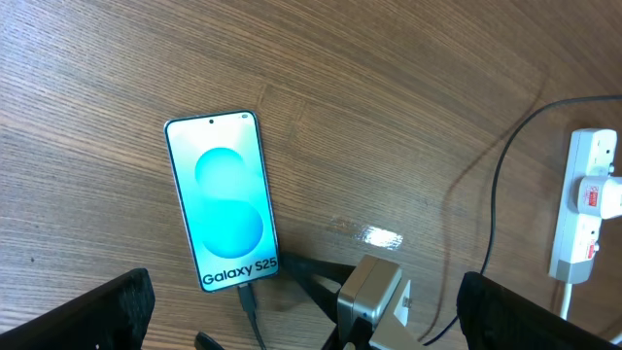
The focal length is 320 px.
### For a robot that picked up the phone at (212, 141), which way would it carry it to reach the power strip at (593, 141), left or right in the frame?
right

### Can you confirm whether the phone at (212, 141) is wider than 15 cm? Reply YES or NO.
NO

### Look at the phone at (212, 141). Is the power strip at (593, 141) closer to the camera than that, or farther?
farther

